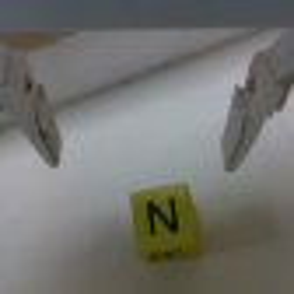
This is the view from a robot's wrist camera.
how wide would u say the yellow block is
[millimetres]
Approx. 34 millimetres

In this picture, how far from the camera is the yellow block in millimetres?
Approx. 200 millimetres

